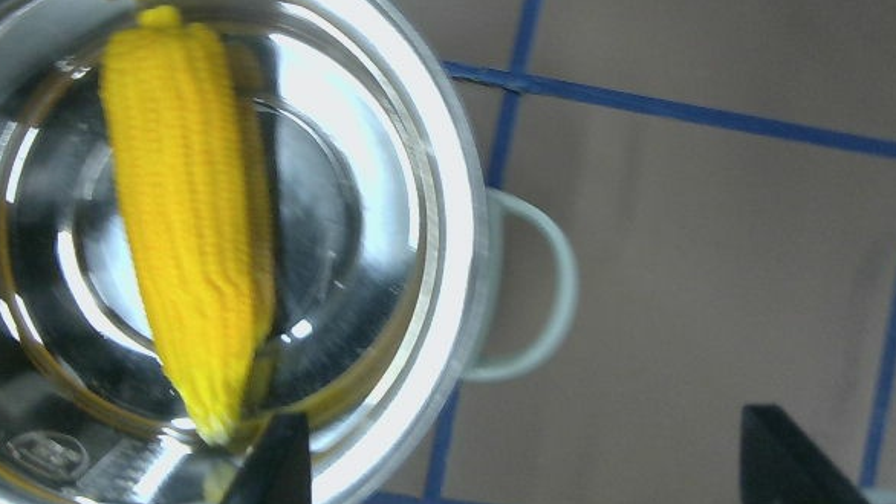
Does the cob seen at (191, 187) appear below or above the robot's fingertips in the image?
above
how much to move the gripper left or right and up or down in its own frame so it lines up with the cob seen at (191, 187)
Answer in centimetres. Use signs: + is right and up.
(-12.0, 3.7)
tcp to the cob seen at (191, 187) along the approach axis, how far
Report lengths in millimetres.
122
